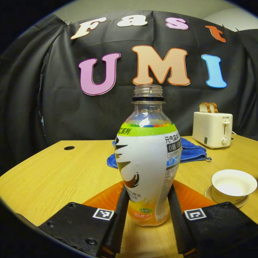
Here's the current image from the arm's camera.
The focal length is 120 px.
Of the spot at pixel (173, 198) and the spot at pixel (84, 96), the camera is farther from the spot at pixel (84, 96).
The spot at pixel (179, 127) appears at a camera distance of 22.3 in.
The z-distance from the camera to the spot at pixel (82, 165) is 11.6 in.
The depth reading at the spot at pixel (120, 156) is 3.3 in.
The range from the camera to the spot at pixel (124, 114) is 22.4 in.
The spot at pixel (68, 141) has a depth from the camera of 21.7 in.
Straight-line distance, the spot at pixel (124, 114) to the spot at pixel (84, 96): 9.2 in.
